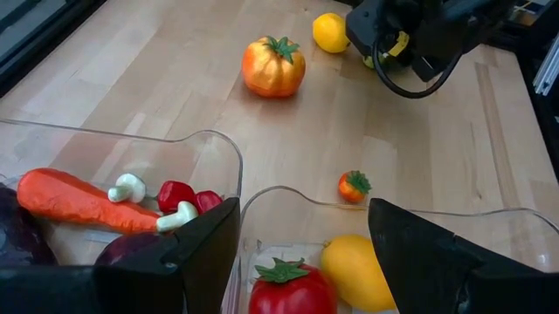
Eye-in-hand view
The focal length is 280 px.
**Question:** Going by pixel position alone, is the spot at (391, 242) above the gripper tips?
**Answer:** No.

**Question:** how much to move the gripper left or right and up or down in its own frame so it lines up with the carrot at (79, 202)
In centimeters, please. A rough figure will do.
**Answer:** In the end effector's frame, pointing the fingers straight at the carrot at (79, 202) calls for a shift of 19 centimeters to the left and 6 centimeters down.

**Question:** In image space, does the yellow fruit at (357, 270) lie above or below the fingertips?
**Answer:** In the image, the yellow fruit at (357, 270) is below the fingertips.

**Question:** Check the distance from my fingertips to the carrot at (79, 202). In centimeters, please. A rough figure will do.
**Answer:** The distance separating the carrot at (79, 202) from the fingertips is 23 centimeters.

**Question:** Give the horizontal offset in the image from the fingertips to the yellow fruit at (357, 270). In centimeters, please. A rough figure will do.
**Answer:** To line the gripper up with the yellow fruit at (357, 270), it needs to move 5 centimeters to the right.

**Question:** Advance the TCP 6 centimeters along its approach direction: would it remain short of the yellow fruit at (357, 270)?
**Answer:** yes

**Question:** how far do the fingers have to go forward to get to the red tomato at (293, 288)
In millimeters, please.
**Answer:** The forward offset of the red tomato at (293, 288) from the gripper's fingertips along the tool axis is 62 millimeters.

